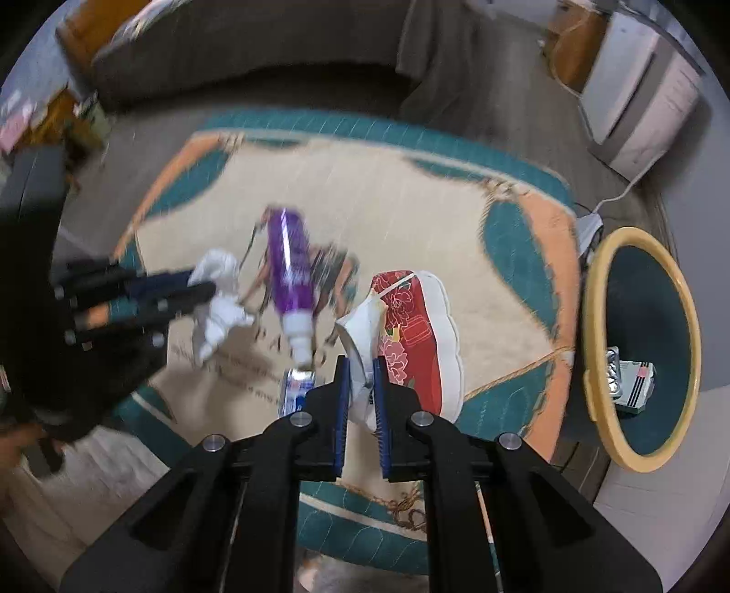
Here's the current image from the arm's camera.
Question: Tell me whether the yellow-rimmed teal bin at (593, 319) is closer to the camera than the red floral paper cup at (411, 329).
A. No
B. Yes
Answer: A

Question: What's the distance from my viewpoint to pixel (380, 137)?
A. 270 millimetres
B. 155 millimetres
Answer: A

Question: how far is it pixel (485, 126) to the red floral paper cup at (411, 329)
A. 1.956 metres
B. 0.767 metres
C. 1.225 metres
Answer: B

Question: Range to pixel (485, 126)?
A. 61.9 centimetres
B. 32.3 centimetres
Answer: A

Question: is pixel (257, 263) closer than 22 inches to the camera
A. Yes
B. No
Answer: A

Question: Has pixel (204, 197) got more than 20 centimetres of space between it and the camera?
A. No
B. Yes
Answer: B

